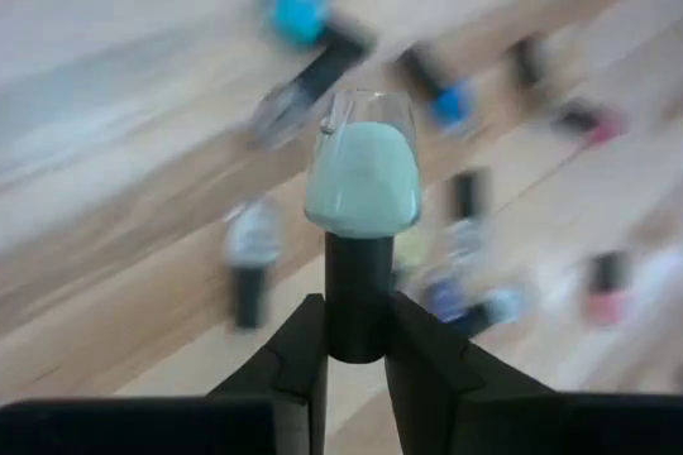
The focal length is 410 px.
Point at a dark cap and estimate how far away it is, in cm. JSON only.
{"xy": [610, 260], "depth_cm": 37.2}
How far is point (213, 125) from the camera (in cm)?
20.6
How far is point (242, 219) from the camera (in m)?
0.211
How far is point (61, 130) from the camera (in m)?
0.175
